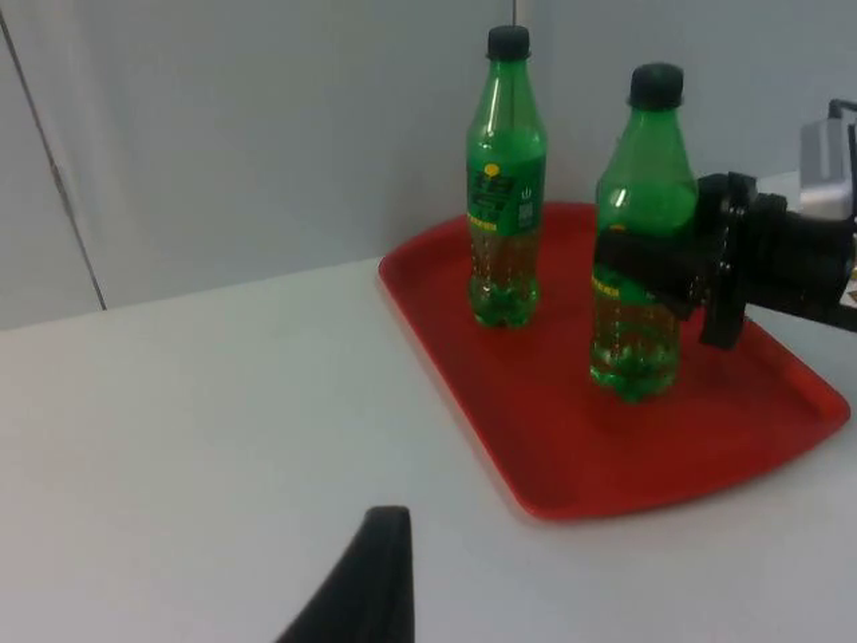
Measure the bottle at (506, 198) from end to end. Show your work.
Physical size ≈ 23.5 cm
Opposite edges: (506, 27), (506, 326)
Apparent size = 326 − 27 = 299 px
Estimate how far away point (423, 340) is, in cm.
65.4
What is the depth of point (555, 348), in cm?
66.2
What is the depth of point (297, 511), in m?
0.536
